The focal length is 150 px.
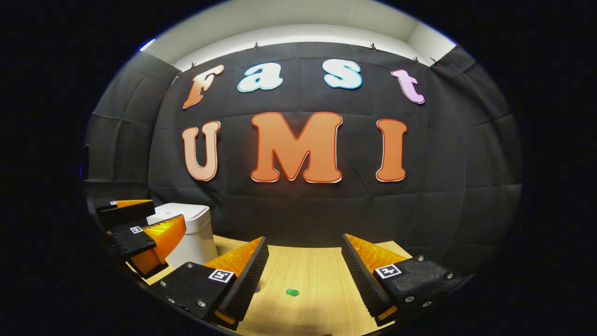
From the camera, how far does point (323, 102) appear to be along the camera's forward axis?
21.72 inches

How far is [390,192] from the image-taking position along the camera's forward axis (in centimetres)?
53.6

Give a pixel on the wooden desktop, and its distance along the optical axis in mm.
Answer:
[322,275], 405 mm

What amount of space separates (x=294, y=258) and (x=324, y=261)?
0.130 m

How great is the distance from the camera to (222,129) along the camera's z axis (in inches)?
22.68

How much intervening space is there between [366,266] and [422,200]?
2.350 feet

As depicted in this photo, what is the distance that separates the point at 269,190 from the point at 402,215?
611mm

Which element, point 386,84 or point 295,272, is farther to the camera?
point 386,84

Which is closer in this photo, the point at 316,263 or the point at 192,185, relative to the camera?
the point at 316,263

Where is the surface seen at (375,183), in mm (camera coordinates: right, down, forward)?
(306, 52, 538)

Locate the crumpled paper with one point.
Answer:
[293, 292]

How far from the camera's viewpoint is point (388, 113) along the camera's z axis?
0.532 m

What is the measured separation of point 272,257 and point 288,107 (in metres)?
0.724

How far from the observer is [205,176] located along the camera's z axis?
1.905ft

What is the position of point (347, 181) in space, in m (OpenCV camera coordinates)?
(0.183, 0.041, 0.544)

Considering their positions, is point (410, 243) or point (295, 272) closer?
point (295, 272)

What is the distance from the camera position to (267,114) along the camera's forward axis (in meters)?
0.555

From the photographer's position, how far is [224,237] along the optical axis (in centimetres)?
64.9

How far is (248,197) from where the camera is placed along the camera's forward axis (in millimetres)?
586
